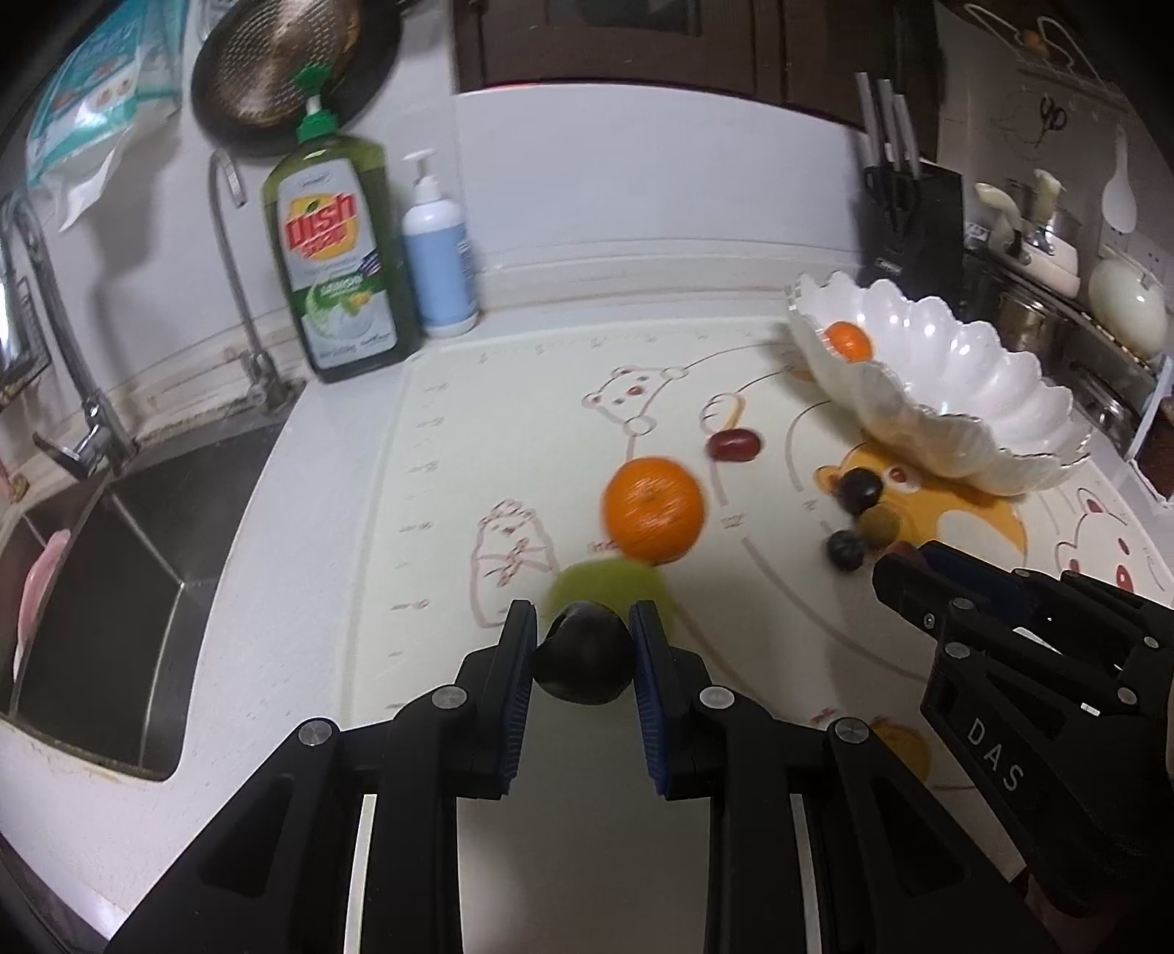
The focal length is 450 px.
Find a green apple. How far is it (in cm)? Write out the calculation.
Location: (604, 582)
Opposite edges: (550, 587), (674, 598)
Span in the image = √((674 − 550)² + (598 − 587)²) = 124 px
Physical span ≈ 4.4 cm
Distance = focal length × physical span / span in the image = 450 × 4.4 / 124 = 16.0 cm
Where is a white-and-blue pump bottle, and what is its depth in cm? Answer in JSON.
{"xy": [439, 258], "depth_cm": 35.4}
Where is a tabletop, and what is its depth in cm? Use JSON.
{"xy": [315, 515], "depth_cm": 24.4}
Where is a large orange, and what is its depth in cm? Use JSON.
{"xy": [654, 508], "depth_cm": 18.9}
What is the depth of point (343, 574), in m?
0.21
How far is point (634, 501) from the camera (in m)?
0.19
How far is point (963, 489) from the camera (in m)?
0.23
